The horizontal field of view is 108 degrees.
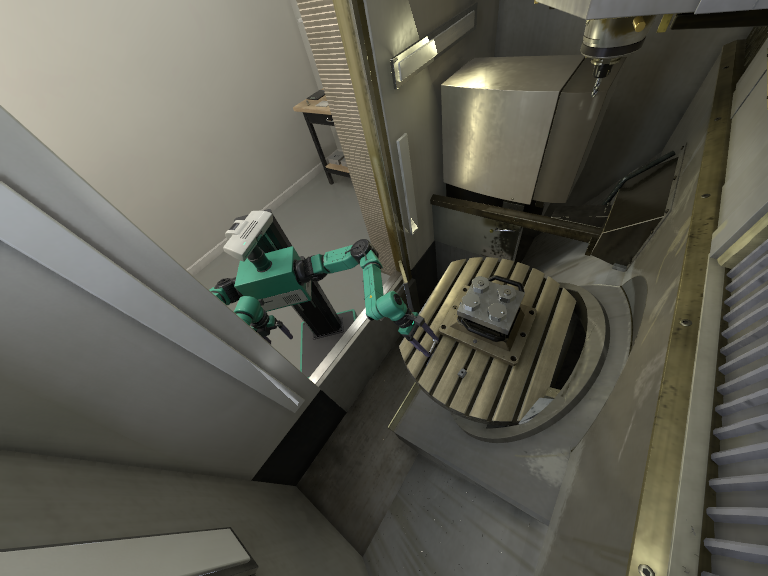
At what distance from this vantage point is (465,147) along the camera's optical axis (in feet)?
3.747

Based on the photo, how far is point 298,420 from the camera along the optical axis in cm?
120.9

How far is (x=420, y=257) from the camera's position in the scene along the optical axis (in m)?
1.568

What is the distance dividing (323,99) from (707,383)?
10.852 feet

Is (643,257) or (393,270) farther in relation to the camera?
(393,270)

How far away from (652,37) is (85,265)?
74.31 inches

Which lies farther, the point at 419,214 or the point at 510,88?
the point at 419,214

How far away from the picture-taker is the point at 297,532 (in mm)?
953

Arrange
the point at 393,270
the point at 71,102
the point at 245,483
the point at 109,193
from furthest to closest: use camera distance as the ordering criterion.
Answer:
the point at 109,193
the point at 71,102
the point at 393,270
the point at 245,483

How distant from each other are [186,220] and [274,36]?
78.20 inches

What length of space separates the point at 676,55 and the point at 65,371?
2069 mm

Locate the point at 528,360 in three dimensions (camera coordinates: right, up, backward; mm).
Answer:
(484, -243, -940)

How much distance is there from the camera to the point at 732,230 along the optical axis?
465mm

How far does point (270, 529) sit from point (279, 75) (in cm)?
365.5

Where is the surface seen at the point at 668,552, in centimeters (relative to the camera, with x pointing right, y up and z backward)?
(31.0, -28.9, -30.6)

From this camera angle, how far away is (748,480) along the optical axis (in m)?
0.286

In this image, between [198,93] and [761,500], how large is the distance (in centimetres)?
347.2

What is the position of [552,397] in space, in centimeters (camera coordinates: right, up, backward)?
(48.7, -31.7, -81.2)

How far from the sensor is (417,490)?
1147 millimetres

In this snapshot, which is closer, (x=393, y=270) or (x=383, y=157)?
(x=383, y=157)

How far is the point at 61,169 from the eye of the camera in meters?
0.414

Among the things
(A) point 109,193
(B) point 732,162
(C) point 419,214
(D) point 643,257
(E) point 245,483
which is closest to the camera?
(B) point 732,162

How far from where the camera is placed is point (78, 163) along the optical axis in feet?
6.613
